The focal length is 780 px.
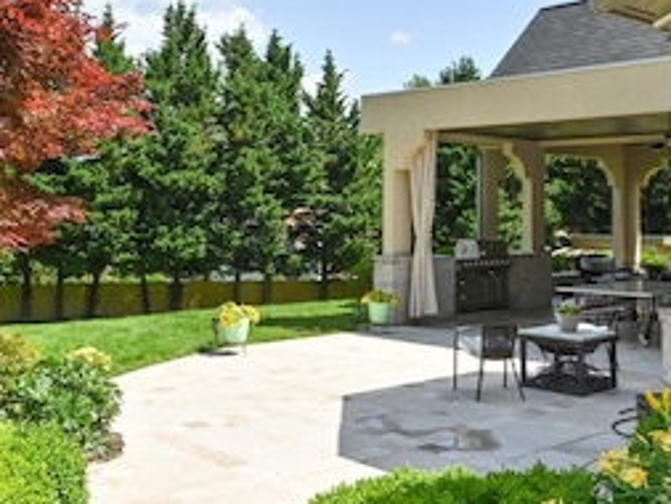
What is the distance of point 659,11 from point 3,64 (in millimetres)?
5613

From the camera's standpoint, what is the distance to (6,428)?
4.75 m

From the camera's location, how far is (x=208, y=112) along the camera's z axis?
781 inches

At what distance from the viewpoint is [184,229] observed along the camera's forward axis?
18.6 meters

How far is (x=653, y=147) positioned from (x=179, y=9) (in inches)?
488

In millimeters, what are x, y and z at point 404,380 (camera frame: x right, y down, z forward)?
(777, 1512, 9793)

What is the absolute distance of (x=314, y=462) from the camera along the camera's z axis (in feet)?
21.2

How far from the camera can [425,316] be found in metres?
14.7

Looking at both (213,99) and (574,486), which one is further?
(213,99)

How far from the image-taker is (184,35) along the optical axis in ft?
67.4

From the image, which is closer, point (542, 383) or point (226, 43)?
point (542, 383)

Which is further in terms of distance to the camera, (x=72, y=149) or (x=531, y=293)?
(x=531, y=293)

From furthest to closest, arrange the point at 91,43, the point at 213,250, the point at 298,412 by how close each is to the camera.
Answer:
1. the point at 213,250
2. the point at 298,412
3. the point at 91,43

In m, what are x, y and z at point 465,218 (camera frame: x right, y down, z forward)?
(3.69, -1.06, 23.41)

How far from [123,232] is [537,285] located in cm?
923

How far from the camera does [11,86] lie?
5.29 meters

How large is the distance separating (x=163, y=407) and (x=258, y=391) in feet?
4.14

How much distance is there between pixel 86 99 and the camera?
6117 millimetres

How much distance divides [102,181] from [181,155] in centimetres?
209

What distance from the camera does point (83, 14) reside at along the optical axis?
19.0ft

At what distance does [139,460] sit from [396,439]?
88.7 inches

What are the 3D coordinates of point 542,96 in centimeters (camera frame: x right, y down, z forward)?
(302, -235, 1180)

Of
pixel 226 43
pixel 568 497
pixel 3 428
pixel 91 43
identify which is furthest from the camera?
pixel 226 43
